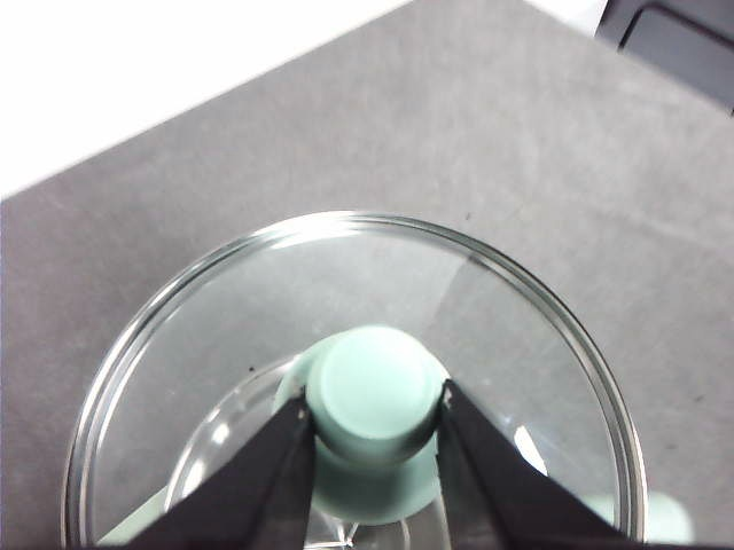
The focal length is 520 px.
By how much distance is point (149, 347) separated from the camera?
159 millimetres

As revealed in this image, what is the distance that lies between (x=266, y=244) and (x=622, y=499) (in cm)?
13.3

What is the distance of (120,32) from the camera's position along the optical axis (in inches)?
17.12

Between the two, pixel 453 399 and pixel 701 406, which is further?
pixel 701 406

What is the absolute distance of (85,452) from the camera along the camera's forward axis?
0.465 feet

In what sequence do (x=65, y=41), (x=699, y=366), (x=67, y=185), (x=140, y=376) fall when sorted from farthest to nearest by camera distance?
1. (x=67, y=185)
2. (x=699, y=366)
3. (x=65, y=41)
4. (x=140, y=376)

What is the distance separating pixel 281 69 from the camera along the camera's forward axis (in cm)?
58.5

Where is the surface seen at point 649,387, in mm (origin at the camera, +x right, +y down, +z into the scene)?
(219, 90, 418)

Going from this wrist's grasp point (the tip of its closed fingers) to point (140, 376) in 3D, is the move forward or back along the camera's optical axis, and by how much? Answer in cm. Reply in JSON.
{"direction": "forward", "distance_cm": 3.4}

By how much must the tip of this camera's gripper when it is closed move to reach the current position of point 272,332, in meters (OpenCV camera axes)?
(-0.079, 0.014, 0.269)

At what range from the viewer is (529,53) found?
2.144 ft

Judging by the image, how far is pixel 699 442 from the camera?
396 mm

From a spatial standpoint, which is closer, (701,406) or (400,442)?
(400,442)

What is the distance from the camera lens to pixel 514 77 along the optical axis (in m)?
0.624

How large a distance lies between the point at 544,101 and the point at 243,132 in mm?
342

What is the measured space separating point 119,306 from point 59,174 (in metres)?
0.158

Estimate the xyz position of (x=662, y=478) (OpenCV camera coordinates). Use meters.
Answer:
(0.208, 0.148, 0.379)

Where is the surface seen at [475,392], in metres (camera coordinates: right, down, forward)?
(0.070, 0.082, 0.364)

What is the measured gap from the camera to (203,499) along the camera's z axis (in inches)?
3.02

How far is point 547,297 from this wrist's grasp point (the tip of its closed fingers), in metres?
0.080

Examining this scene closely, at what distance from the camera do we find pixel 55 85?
0.424 meters

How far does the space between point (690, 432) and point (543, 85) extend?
0.412m

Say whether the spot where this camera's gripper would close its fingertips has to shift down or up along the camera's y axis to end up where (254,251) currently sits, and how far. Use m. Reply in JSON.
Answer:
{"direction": "up", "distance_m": 0.038}

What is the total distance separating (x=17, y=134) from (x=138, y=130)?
4.22 inches

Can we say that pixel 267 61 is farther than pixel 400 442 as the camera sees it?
Yes

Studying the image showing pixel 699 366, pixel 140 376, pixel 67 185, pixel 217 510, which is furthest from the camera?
pixel 67 185

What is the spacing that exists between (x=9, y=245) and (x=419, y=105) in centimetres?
41.1
